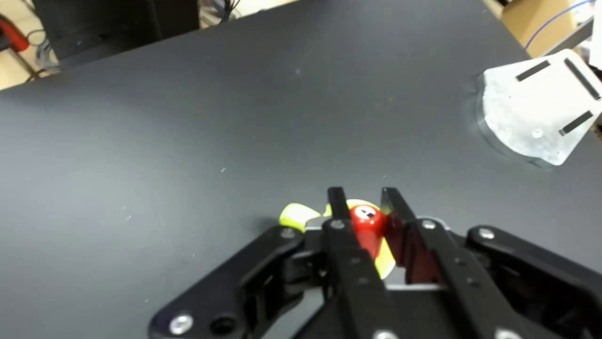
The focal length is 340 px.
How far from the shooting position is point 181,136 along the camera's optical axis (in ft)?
1.451

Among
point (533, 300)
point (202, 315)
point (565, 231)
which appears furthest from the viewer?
point (565, 231)

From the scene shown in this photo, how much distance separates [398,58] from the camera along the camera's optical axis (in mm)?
570

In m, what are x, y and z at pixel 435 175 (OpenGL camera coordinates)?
(0.195, -0.006, -0.508)

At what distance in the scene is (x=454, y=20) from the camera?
632mm

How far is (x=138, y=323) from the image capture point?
0.364 meters

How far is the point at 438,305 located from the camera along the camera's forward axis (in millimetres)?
90

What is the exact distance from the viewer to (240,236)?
41.7cm

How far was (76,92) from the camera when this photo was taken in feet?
1.414

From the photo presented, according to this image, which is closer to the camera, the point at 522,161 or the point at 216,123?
the point at 216,123

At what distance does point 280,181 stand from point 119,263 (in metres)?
0.206

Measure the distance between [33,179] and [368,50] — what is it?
490 millimetres

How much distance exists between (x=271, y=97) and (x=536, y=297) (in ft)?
1.404

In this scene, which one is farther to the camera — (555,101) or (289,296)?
(555,101)

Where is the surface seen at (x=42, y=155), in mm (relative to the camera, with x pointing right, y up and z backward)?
(-300, 18, -398)

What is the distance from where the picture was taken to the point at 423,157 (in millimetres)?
513

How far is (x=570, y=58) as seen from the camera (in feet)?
2.096

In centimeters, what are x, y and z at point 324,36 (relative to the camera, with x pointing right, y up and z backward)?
(3.5, 21.4, -55.1)

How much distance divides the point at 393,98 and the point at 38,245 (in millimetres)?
496

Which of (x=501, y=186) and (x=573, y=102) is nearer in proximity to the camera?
(x=501, y=186)

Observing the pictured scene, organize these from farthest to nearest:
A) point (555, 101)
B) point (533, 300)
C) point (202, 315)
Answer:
point (555, 101) > point (533, 300) > point (202, 315)

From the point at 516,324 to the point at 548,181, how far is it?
1.939 feet
